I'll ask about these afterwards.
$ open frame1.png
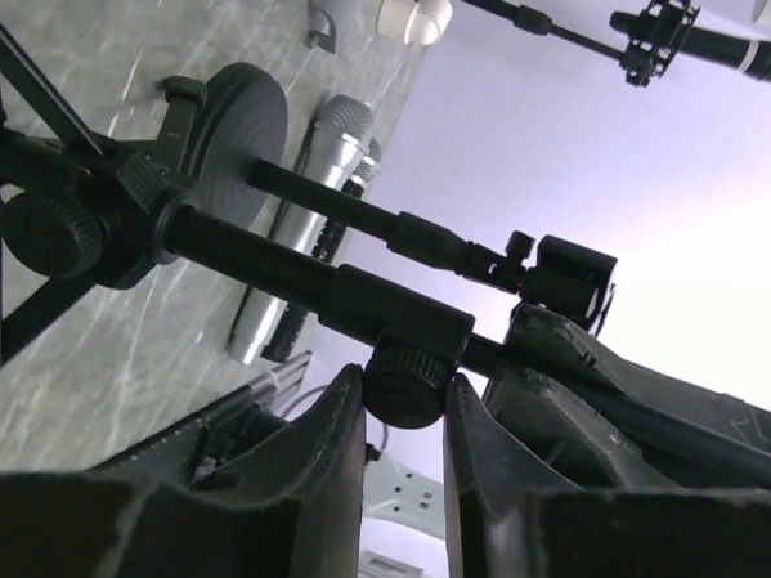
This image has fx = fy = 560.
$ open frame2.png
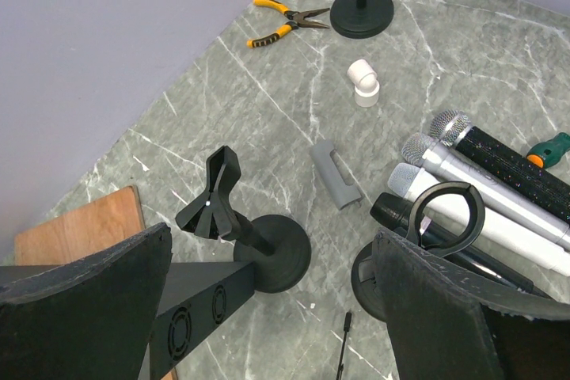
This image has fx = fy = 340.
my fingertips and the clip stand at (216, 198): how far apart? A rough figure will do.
14 cm
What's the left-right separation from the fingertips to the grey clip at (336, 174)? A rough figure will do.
Right by 8 cm
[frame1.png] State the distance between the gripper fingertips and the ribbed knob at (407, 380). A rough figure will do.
2 cm
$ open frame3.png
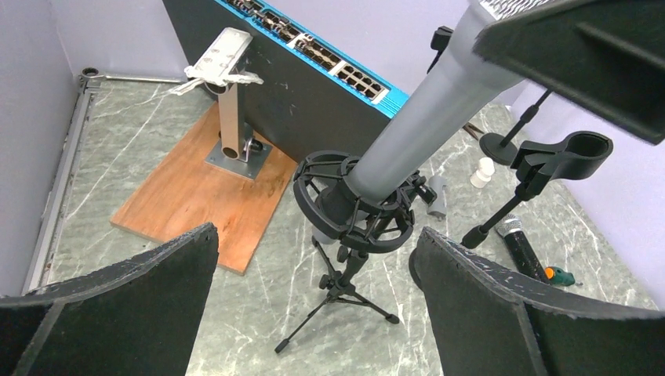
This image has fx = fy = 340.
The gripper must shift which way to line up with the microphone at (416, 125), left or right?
Right
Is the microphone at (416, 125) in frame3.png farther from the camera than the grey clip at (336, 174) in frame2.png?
No
